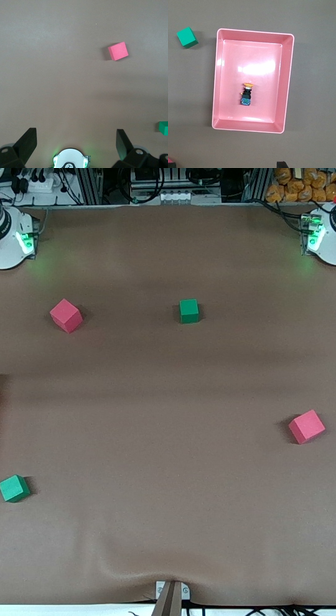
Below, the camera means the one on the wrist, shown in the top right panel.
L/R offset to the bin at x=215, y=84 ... Left 0.06 m
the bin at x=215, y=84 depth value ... 0.57 m
